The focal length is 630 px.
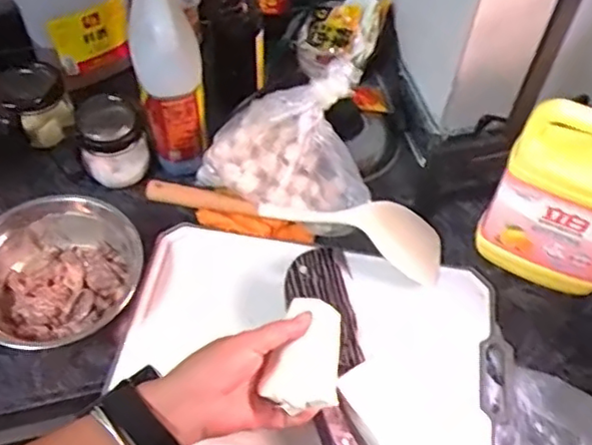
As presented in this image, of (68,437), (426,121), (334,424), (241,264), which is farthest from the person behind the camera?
(426,121)

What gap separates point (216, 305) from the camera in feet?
2.194

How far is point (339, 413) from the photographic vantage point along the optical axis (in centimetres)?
57.3

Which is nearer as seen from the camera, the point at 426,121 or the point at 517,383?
the point at 517,383

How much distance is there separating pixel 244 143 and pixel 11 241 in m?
0.272

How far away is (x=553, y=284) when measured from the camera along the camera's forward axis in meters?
0.687

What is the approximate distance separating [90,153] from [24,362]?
24.4 centimetres

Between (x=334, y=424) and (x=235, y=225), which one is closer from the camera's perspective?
(x=334, y=424)

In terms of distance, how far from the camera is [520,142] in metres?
0.608

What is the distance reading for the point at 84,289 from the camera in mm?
656

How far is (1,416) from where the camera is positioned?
0.600m

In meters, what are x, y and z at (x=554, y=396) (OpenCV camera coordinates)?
(0.264, 0.178, 0.643)

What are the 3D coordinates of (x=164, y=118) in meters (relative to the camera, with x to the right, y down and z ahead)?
(-0.144, -0.114, 0.697)

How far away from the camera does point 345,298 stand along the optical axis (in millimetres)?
679

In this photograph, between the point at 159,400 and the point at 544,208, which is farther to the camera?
the point at 544,208

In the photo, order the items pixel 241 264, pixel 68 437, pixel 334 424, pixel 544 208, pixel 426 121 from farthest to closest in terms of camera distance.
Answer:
pixel 426 121 > pixel 241 264 > pixel 544 208 > pixel 334 424 > pixel 68 437

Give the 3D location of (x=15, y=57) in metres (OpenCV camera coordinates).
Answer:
(-0.389, -0.228, 0.877)

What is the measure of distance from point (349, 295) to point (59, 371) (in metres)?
0.309

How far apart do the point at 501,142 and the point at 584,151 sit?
0.124 meters

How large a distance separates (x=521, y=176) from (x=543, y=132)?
0.166 ft

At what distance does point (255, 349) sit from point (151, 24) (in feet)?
1.185

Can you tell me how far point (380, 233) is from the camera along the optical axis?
707 mm

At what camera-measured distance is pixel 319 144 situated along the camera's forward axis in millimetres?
716
